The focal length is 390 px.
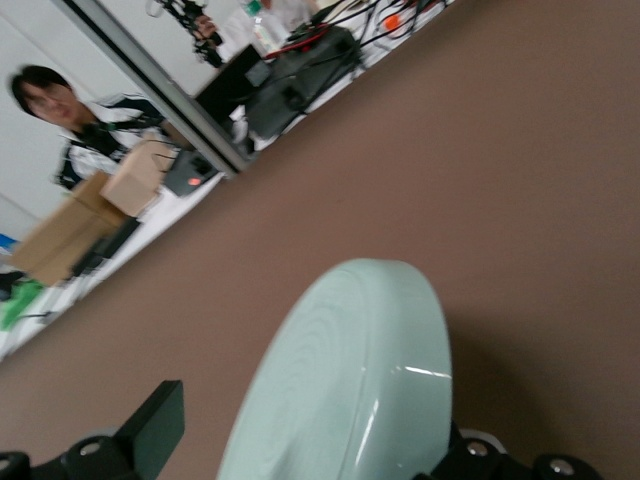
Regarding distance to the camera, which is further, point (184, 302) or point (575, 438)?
point (184, 302)

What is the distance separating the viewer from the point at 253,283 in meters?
0.389

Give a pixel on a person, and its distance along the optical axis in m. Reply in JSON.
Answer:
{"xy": [75, 124], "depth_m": 1.458}

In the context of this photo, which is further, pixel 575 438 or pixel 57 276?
pixel 57 276

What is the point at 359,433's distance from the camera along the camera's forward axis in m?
0.106

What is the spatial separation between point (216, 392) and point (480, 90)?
13.97 inches

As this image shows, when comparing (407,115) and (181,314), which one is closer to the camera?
(407,115)

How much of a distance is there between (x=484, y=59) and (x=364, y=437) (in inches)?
15.93

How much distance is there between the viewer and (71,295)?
0.846 m

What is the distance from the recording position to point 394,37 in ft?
2.004

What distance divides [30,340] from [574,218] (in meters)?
0.990

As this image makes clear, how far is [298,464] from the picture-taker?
12.9cm

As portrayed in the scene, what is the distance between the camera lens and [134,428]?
0.379 ft

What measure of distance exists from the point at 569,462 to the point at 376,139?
371mm

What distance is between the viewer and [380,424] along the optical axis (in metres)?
0.104

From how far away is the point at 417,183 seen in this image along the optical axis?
327mm

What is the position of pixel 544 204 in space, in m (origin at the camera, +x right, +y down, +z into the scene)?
(0.135, -0.024, 0.234)

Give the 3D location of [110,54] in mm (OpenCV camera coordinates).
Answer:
(-272, -243, 491)
